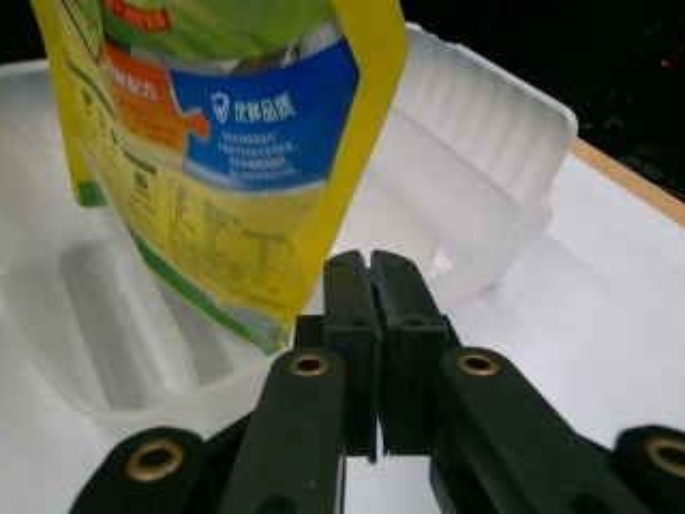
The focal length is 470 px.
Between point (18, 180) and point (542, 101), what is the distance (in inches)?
9.60

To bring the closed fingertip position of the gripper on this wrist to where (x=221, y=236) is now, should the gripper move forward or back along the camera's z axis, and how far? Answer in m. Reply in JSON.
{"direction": "forward", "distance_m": 0.031}

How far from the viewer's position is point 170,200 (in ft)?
0.485

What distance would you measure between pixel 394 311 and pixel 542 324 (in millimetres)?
198

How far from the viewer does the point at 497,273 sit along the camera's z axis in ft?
0.806

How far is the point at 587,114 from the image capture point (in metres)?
1.456

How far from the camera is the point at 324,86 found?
0.324 feet

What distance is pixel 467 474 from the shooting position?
2.58 inches

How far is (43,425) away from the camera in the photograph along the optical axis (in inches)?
6.98

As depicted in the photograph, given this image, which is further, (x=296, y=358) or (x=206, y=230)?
(x=206, y=230)

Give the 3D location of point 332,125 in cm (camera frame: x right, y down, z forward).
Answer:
(-0.2, -2.9, 10.4)

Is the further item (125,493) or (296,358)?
(296,358)

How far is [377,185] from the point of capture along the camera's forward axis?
0.294 m

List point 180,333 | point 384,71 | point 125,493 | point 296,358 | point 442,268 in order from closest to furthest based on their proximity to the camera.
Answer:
point 125,493 < point 296,358 < point 384,71 < point 180,333 < point 442,268

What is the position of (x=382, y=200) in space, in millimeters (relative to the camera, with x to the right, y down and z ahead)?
(24, -35, 288)

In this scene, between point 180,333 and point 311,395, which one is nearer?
point 311,395

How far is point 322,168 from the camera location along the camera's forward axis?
112 mm

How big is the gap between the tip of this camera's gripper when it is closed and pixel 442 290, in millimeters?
104

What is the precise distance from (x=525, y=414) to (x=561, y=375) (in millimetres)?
196

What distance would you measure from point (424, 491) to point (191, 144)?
155 mm

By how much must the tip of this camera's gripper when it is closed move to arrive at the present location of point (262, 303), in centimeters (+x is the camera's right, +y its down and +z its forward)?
(-3.3, 0.9, 4.7)

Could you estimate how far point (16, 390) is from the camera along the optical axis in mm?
184

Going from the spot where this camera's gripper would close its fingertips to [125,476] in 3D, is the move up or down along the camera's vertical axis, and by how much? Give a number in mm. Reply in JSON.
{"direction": "down", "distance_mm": 18}

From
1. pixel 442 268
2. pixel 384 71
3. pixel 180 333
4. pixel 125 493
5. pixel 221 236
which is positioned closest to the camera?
pixel 125 493

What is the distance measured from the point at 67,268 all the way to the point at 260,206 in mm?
155

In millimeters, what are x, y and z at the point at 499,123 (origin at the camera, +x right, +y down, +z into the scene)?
(83, -71, 248)

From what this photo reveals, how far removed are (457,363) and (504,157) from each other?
0.205 m
